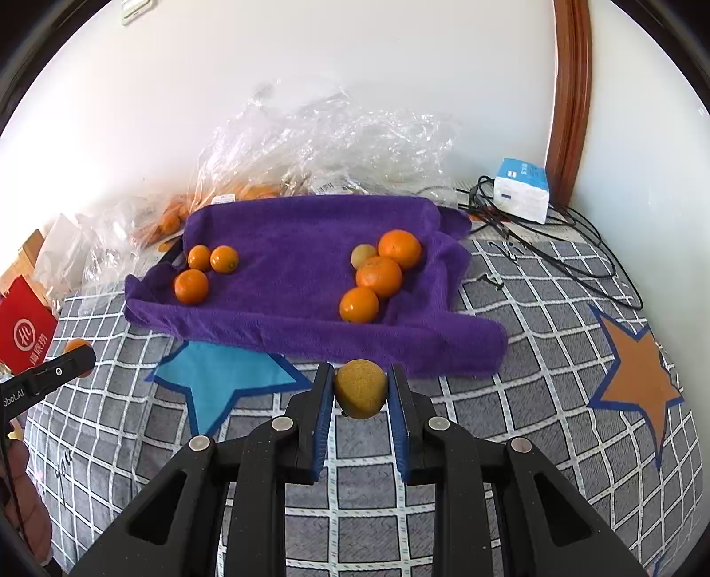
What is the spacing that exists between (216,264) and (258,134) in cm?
24.4

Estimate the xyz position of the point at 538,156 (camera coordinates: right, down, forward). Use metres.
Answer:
(0.375, -0.306, 0.422)

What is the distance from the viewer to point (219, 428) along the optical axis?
17.6 cm

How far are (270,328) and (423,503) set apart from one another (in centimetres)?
16.7

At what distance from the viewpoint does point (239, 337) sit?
0.216 meters

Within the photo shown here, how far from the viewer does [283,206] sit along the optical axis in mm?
345

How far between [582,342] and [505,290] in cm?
9.8

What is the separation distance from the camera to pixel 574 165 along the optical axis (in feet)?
1.219

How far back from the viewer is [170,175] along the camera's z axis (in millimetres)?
417

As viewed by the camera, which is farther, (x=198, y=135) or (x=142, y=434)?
(x=198, y=135)

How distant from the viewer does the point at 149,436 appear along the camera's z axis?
161 mm

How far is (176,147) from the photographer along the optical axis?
0.380 meters

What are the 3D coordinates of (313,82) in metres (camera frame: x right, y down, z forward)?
(-0.078, -0.362, 0.338)

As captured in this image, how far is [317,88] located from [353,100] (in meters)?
0.066

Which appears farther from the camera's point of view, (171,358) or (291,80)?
(291,80)

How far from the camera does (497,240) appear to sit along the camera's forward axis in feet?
1.002

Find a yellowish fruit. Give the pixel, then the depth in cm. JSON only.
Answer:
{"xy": [360, 389], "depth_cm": 10.3}

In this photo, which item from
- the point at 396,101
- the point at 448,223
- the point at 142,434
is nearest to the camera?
the point at 142,434
